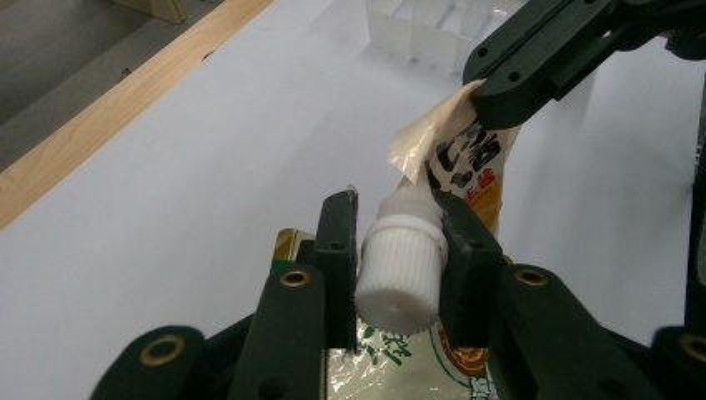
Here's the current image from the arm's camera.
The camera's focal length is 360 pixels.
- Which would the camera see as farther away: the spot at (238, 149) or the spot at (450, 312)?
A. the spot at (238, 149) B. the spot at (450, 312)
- A.
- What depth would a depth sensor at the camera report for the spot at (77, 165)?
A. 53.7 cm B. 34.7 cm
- B.
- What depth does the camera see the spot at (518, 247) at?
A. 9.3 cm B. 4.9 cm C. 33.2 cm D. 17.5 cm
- C.
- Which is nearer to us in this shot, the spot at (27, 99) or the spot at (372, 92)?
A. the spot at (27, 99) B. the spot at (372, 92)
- B.
